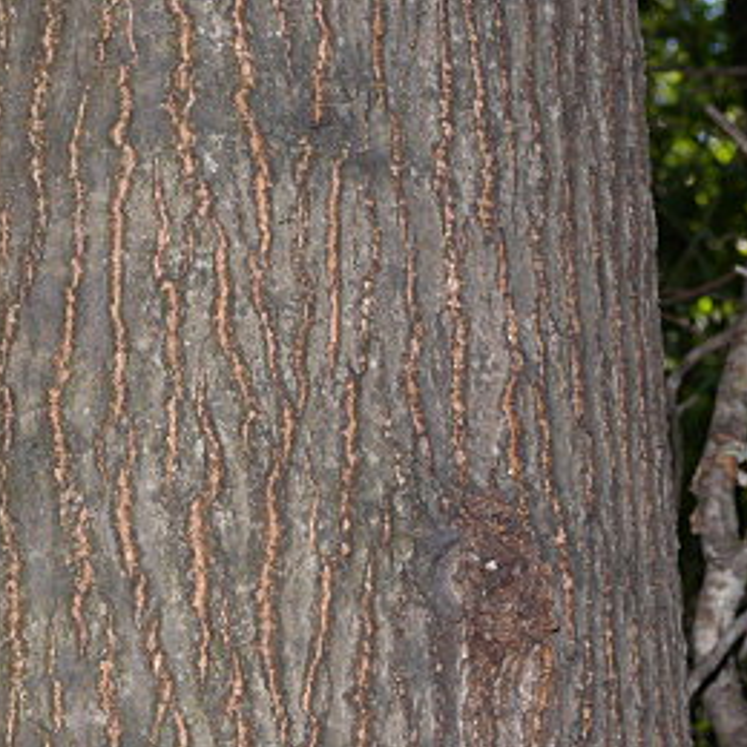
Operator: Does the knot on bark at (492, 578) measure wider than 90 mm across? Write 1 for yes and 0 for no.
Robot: 0
